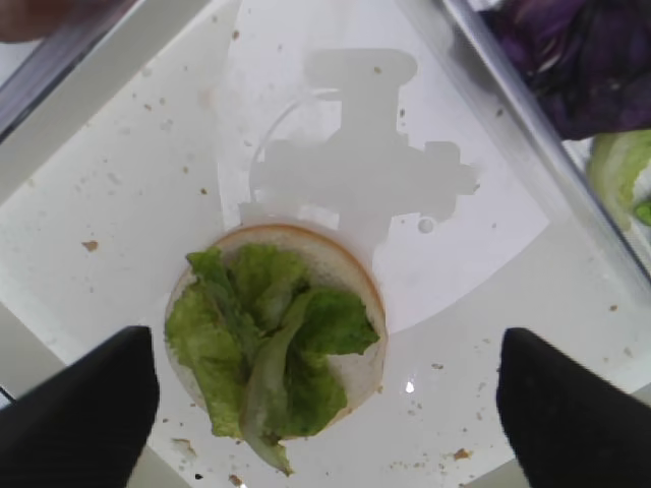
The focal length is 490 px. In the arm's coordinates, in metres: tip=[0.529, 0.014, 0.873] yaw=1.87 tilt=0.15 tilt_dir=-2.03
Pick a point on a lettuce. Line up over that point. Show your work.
Lettuce: pixel (270, 341)
Spot straight below the gripper: (348, 255)
Offset right in the image ~ -0.025 m
Offset up in the image ~ -0.020 m
Image right, in the arm's axes = (cos(yaw), sin(yaw)) = (cos(1.87), sin(1.87)) = (-0.295, 0.956)
Image up, in the arm's axes = (-sin(yaw), cos(yaw)) = (-0.956, -0.295)
Move = offset right * image right + offset up * image up = -0.025 * (-0.295, 0.956) + (-0.020) * (-0.956, -0.295) = (0.026, -0.018) m
Goal = tip + move = (0.529, 0.014) + (0.026, -0.018) = (0.555, -0.004) m
Distance to move = sqrt(0.026**2 + (-0.018)**2) = 0.032 m
Lined up already (within 0.02 m)? 0.032 >= 0.02, so no
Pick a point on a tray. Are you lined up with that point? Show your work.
Tray: pixel (123, 203)
Spot straight below the gripper: (348, 255)
Offset right in the image ~ -0.095 m
Offset up in the image ~ 0.017 m
Image right, in the arm's axes = (cos(yaw), sin(yaw)) = (cos(1.87), sin(1.87)) = (-0.295, 0.956)
Image up, in the arm's axes = (-sin(yaw), cos(yaw)) = (-0.956, -0.295)
Move = offset right * image right + offset up * image up = -0.095 * (-0.295, 0.956) + 0.017 * (-0.956, -0.295) = (0.012, -0.096) m
Goal = tip + move = (0.529, 0.014) + (0.012, -0.096) = (0.541, -0.082) m
Distance to move = sqrt(0.012**2 + (-0.096)**2) = 0.097 m
Lined up (within 0.02 m)? 0.097 >= 0.02, so no
